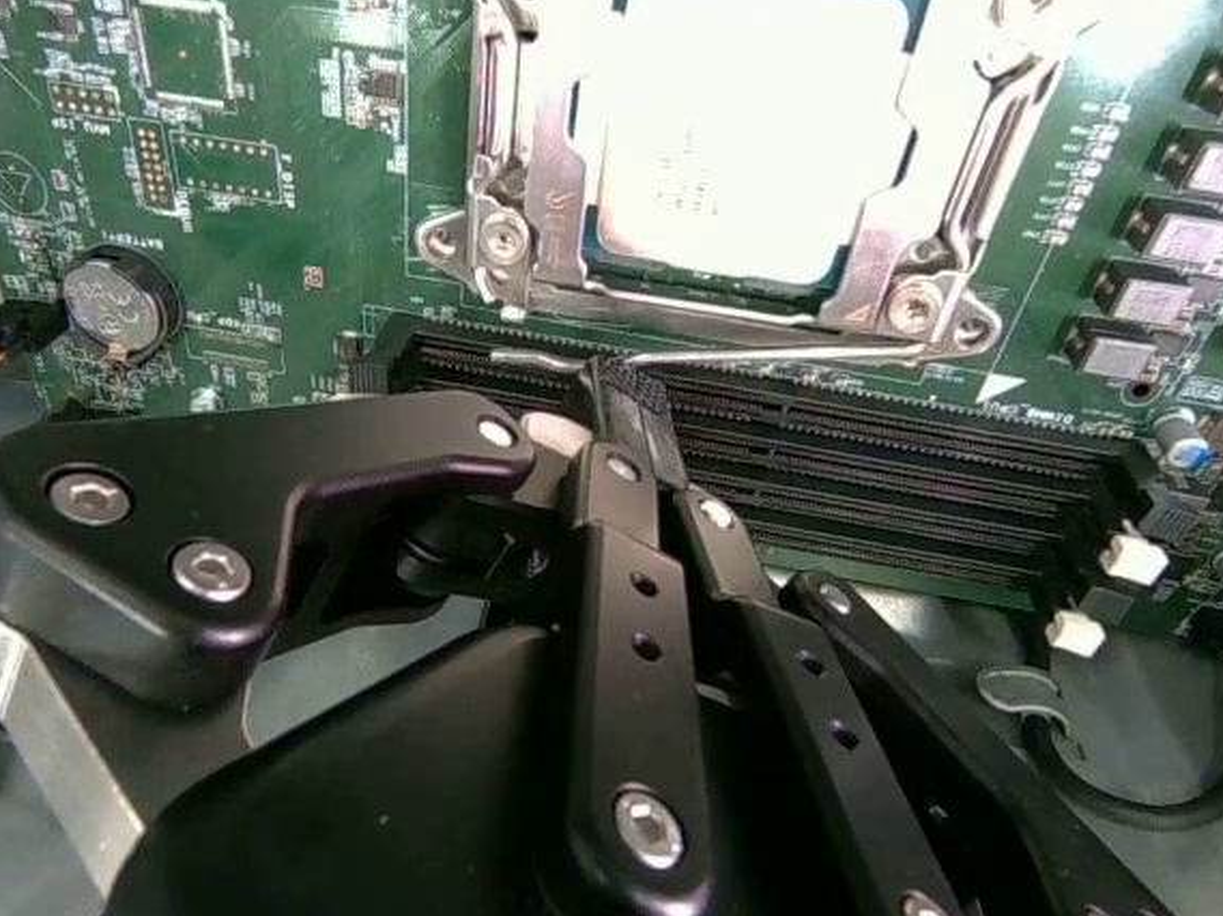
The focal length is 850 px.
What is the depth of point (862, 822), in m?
0.074
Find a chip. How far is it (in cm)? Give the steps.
Pixel: (751, 119)
Edges: (607, 110), (906, 143)
Span in the image = sqrt((906 - 607)^2 + (143 - 110)^2) = 301 px
Physical span ≈ 4.5 cm
Distance from the camera = focal length * physical span / span in the image = 850 * 4.5 / 301 = 12.7 cm
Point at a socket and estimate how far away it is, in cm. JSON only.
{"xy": [506, 216], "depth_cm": 14.3}
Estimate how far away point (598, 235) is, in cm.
14.1
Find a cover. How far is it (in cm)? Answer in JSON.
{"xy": [536, 87], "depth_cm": 12.9}
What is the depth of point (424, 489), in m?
0.104
